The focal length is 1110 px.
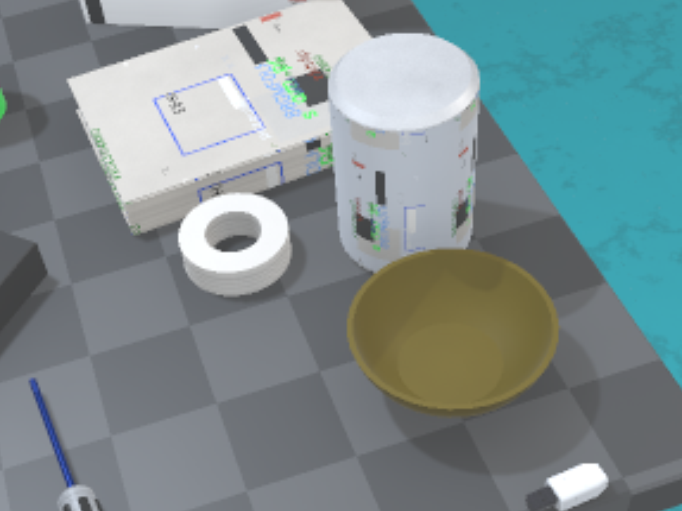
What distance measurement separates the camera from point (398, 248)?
588 mm

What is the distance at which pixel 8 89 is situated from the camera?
0.747 meters

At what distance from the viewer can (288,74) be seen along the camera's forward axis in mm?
696

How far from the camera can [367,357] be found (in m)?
0.546

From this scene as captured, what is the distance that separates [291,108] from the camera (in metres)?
0.674

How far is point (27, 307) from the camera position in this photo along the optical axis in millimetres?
609

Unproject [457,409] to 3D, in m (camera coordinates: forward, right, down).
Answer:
(0.505, 0.053, 0.071)

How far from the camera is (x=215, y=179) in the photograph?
64.2 centimetres

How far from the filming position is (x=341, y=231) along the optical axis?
2.021ft

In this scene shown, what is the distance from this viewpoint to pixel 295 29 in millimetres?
728
